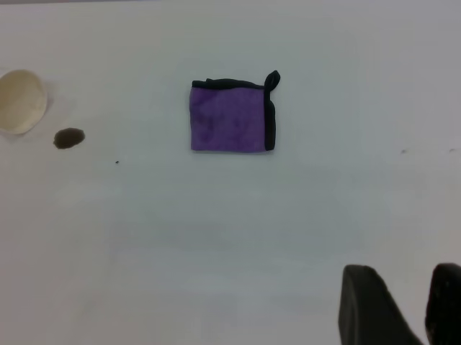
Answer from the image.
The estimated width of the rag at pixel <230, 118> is 11.8cm.
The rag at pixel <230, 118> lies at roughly 60.3cm from the camera.
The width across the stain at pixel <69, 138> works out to 4.2cm.
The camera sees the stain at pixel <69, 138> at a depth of 60.4cm.
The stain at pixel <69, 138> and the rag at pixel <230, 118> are 22.3cm apart.
